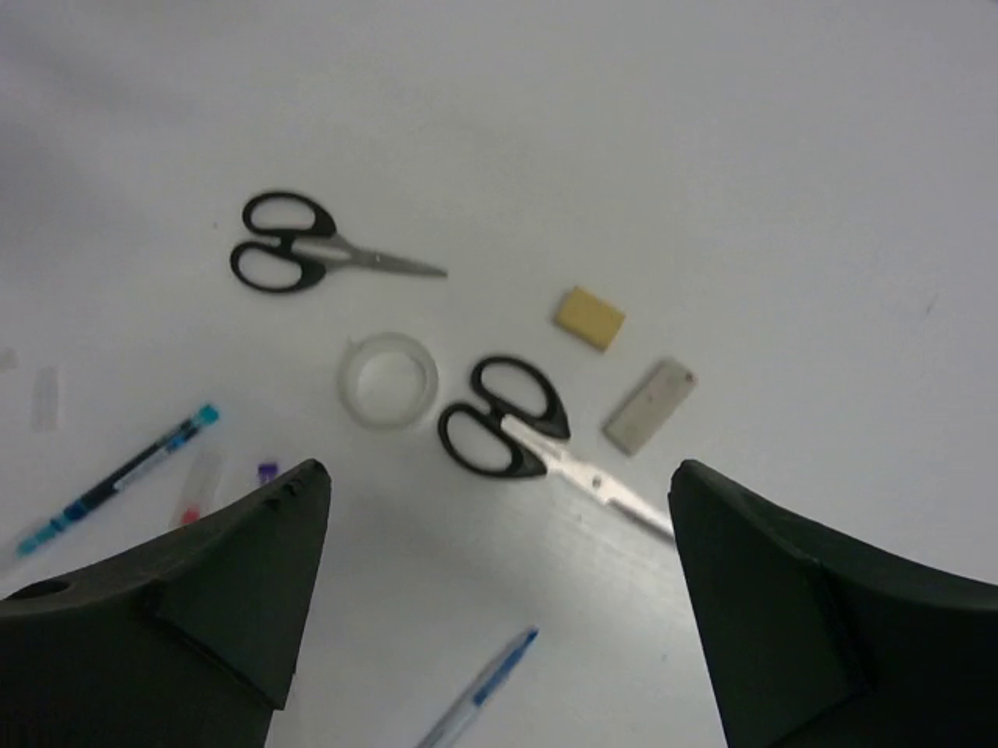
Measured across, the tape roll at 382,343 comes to 52 mm.
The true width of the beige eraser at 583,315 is 23 mm.
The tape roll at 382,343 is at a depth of 327 mm.
